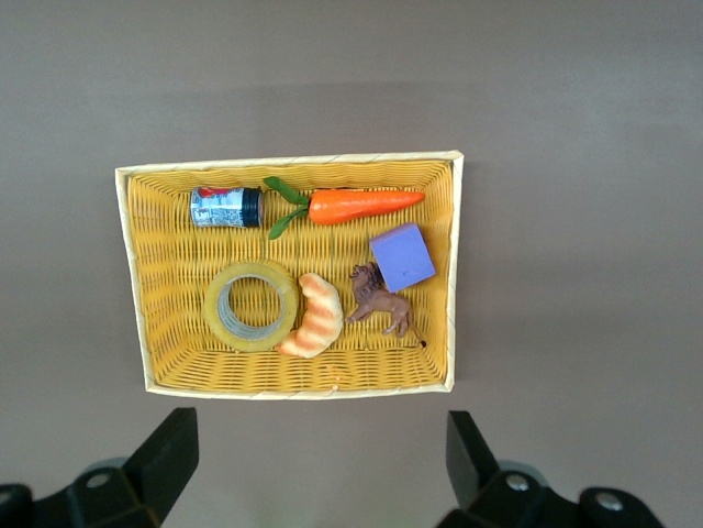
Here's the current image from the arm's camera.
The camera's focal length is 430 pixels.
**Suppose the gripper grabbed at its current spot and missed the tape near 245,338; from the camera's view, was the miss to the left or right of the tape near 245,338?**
right

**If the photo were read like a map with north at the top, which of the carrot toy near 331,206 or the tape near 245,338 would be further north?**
the carrot toy

